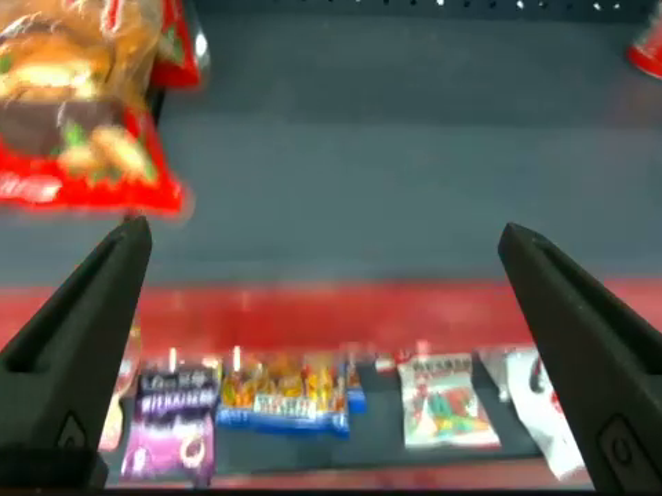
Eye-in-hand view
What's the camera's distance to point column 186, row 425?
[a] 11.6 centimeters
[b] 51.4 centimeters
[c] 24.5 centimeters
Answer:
b
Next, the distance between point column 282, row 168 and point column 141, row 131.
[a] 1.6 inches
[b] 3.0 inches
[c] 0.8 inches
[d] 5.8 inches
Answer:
b
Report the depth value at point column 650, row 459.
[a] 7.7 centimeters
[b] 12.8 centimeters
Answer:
a
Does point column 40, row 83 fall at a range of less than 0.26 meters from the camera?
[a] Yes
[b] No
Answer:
a
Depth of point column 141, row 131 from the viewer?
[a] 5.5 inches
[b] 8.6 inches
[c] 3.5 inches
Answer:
b
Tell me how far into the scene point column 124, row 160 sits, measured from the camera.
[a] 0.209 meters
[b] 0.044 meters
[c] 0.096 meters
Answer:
a
